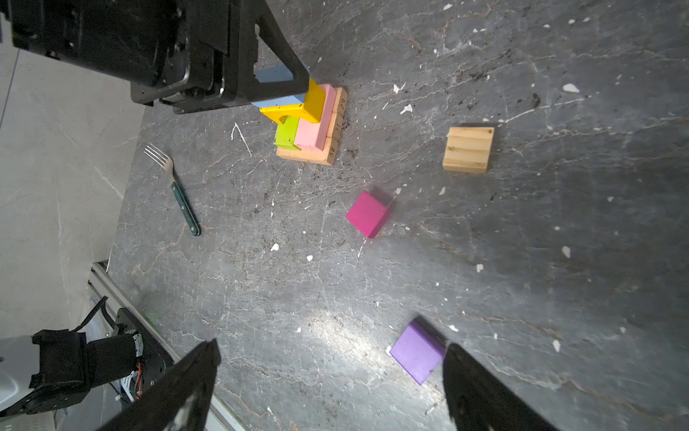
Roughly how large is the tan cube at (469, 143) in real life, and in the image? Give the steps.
True span ≈ 3.2 cm
Edge pixels: (464, 171), (472, 127)
Apparent span = √((472 − 464)² + (171 − 127)²) = 45 px
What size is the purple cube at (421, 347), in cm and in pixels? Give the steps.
True span ≈ 3.1 cm
Edge pixels: (403, 368), (431, 336)
Apparent span = √((431 − 403)² + (368 − 336)²) = 43 px
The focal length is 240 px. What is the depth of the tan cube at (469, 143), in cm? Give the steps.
Depth = focal length × true span / apparent span = 240 × 3.2 / 45 = 17.1 cm
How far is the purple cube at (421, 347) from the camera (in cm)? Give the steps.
Depth = focal length × true span / apparent span = 240 × 3.1 / 43 = 17.3 cm
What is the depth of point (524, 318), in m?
0.163
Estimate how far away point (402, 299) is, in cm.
20.6
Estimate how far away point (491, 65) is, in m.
0.192
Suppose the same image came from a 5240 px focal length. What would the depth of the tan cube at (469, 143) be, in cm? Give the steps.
Depth = focal length × true span / apparent span = 5240 × 3.2 / 45 = 372.6 cm
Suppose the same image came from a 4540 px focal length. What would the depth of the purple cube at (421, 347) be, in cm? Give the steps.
Depth = focal length × true span / apparent span = 4540 × 3.1 / 43 = 327.3 cm
